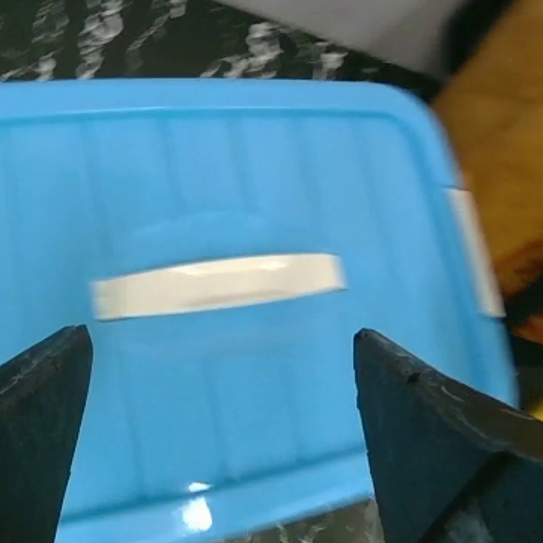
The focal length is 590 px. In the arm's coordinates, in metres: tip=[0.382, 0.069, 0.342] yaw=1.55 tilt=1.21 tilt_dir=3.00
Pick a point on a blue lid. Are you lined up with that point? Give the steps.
Blue lid: pixel (21, 196)
Where the gripper would land if lowered straight down: (128, 395)
Offset right in the picture ≈ -0.059 m
Offset up in the picture ≈ 0.094 m
Picture right, in the arm's axes = (cos(yaw), sin(yaw)) = (cos(1.55), sin(1.55)) = (0.021, 1.000)
Picture up, in the arm's axes = (-sin(yaw), cos(yaw)) = (-1.000, 0.021)
Move = offset right × picture right + offset up × picture up = -0.059 × (0.021, 1.000) + 0.094 × (-1.000, 0.021) = (-0.095, -0.057) m
New position = tip + move = (0.382, 0.069) + (-0.095, -0.057) = (0.287, 0.012) m
Length of the move = √((-0.095)² + (-0.057)²) = 0.111 m
Lined up (within 0.02 m)? 0.111 ≥ 0.02, so no
